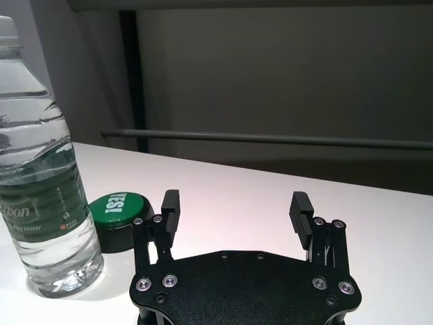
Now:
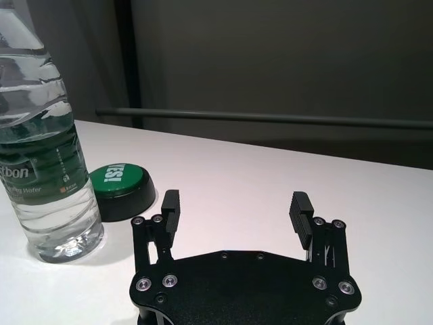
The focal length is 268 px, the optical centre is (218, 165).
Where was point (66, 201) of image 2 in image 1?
[66, 237]
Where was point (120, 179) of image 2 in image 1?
[120, 209]
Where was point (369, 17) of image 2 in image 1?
[367, 40]
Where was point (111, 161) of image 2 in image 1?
[113, 187]
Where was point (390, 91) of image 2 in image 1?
[392, 110]
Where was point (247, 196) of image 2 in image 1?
[247, 224]
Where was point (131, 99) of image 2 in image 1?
[136, 119]
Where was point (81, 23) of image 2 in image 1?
[88, 50]
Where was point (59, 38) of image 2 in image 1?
[67, 65]
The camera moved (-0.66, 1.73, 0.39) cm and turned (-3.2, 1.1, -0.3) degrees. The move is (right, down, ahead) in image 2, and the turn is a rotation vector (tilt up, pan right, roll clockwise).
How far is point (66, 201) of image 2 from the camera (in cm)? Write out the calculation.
In image 1: (66, 237)
Lens distortion: small
Without the rotation = (66, 237) rotated by (3.2, -1.1, 0.3) degrees = (61, 221)
Parallax in y = 221 - 201 = 20 px
Pixels from centre = 221 - 165 = 56 px
Depth = (focal length * move down - pixels from centre * move ahead) / parallax = (268 * 1.73 - 56 * 0.39) / 20 = (463.64 - 21.84) / 20 = 441.8 / 20 = 22.1 cm
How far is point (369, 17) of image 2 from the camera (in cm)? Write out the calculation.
In image 1: (367, 40)
Lens distortion: small
Without the rotation = (367, 40) rotated by (3.2, -1.1, 0.3) degrees = (365, 24)
Parallax in y = 24 - 17 = 7 px, too small to triangulate
Depth by eye ≈ 73.2 cm
